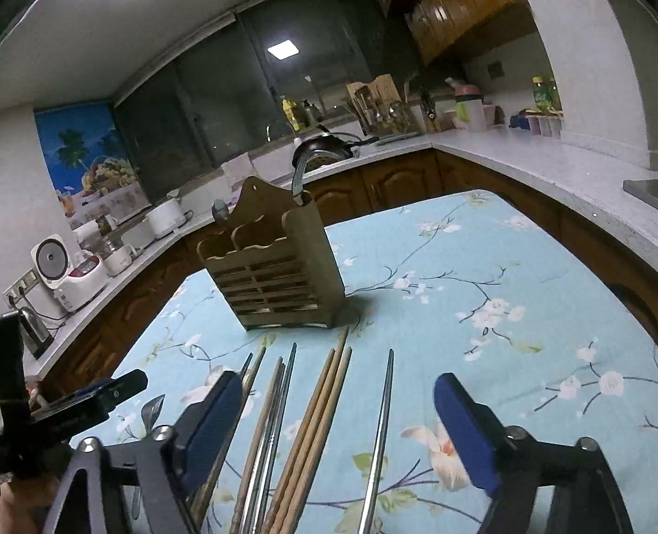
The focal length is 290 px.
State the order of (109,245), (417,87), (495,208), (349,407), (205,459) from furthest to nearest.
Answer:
1. (417,87)
2. (109,245)
3. (495,208)
4. (349,407)
5. (205,459)

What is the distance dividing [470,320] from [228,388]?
219mm

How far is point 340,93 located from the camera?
159.3 cm

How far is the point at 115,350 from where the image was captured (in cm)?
85.7

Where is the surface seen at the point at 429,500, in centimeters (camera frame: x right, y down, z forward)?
(5.9, 13.5, 11.7)

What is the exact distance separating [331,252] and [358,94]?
138.0 centimetres

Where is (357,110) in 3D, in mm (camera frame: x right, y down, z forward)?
(149, -853, 1371)

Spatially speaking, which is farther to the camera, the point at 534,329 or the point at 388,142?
the point at 388,142

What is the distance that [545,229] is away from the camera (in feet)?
1.315

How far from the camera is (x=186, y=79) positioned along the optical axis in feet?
5.186

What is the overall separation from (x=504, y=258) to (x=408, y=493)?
275 mm

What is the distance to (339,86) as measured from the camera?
1577 mm

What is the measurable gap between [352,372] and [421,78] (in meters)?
1.895

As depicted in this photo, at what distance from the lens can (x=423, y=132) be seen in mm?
1397

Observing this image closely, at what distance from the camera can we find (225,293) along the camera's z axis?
34.3cm

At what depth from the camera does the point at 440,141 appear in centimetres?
99.5

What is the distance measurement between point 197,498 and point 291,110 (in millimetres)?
1776

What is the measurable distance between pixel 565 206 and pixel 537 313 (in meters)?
0.247

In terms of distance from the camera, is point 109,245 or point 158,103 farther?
point 158,103

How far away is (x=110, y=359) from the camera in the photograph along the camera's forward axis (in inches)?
32.29

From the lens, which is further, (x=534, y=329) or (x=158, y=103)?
(x=158, y=103)

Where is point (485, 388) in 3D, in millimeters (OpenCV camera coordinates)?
(114, 86, 170)

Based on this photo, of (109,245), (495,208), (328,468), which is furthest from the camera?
(109,245)
